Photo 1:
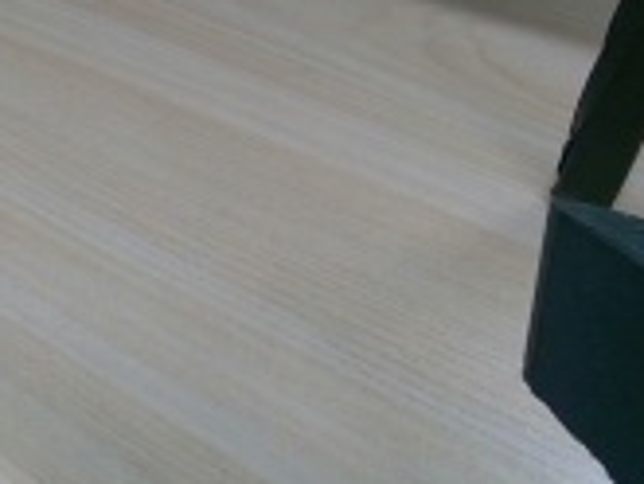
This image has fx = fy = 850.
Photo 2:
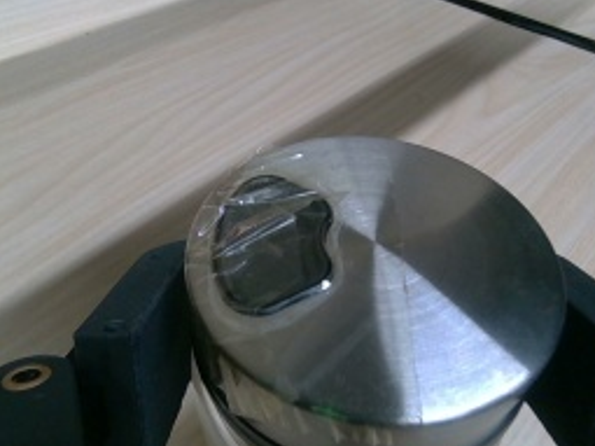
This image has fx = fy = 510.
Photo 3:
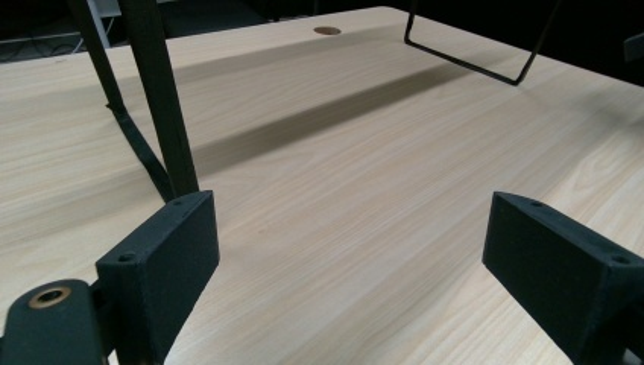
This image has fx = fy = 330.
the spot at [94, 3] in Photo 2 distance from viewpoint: 546 mm
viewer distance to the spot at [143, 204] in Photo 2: 308 mm
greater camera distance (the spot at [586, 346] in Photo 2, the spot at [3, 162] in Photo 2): the spot at [3, 162] in Photo 2
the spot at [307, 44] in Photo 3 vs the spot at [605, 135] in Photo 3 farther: the spot at [307, 44] in Photo 3
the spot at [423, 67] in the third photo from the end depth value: 330 mm
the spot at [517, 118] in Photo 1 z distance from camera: 315 mm
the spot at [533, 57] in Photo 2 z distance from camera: 465 mm
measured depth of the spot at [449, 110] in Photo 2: 394 mm
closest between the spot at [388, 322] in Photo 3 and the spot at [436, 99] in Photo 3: the spot at [388, 322] in Photo 3
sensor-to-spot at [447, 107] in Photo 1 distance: 317 mm
